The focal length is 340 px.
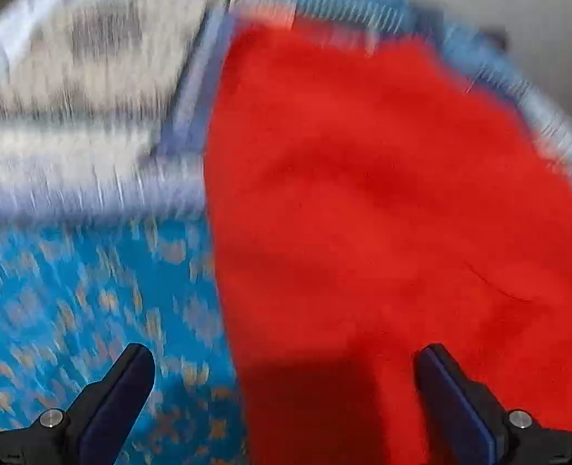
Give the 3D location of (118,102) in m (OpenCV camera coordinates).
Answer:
(-0.151, -0.120, 0.265)

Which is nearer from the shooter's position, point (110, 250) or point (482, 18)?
point (110, 250)

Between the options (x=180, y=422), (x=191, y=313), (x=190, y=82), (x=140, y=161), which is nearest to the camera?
(x=180, y=422)

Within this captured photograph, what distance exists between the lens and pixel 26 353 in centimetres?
16.4

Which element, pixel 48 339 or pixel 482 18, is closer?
pixel 48 339

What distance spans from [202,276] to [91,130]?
16.8 cm

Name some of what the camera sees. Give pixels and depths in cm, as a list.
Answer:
- bedspread [76, 296]: 19.3 cm

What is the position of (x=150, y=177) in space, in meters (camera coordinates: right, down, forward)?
(-0.092, -0.039, 0.216)

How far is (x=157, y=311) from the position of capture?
0.198 m

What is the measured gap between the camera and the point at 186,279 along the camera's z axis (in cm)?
20.6

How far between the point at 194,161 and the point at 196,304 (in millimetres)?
101

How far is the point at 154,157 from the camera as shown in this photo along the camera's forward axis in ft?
0.765

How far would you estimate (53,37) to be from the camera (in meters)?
0.276

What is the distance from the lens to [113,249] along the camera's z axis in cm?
20.6

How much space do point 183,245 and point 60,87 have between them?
224 millimetres

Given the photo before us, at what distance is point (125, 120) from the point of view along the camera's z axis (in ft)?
0.842

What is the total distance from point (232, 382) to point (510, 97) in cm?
44.4

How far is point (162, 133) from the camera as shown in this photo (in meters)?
0.255
